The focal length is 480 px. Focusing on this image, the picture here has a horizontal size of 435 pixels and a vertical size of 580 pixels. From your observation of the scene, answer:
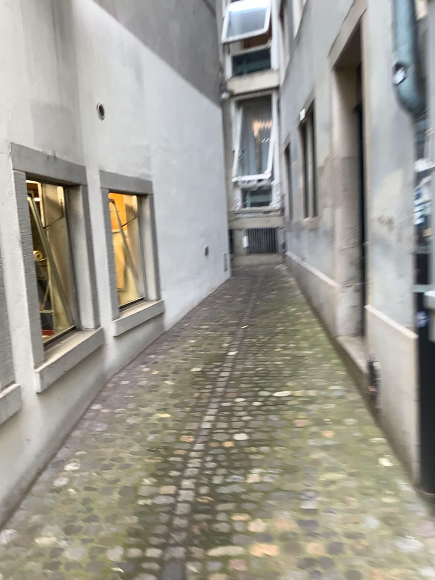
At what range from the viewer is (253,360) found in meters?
4.43

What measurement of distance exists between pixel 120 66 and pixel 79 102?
1156 millimetres

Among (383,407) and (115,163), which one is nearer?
(383,407)

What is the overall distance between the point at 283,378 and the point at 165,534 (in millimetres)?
1897

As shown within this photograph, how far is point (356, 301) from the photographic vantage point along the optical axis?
370 cm

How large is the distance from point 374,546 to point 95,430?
75.5 inches

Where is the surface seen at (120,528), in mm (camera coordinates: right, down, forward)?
(-469, 1189, 2350)

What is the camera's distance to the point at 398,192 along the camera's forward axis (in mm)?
2441

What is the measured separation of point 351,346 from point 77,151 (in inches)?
102

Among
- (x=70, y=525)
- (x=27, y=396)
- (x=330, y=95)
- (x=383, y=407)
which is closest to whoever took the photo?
(x=70, y=525)

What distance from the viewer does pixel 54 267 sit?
12.7ft

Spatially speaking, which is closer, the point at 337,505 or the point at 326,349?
the point at 337,505

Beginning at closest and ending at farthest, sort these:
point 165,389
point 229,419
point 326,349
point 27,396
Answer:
point 27,396
point 229,419
point 165,389
point 326,349

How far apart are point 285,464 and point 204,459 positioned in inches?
18.9

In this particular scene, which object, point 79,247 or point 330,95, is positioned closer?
point 79,247

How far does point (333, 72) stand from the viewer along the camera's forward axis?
4.10 m

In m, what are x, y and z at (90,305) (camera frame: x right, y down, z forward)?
(-1.05, 0.18, 4.01)

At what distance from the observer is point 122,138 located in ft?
15.2

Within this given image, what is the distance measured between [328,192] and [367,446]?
2.41m

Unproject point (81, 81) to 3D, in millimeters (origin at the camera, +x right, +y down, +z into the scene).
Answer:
(-1082, -1620, 3873)

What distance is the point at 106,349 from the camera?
4102 millimetres

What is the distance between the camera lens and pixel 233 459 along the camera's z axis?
284 cm

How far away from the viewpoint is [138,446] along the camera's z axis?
3.06 metres
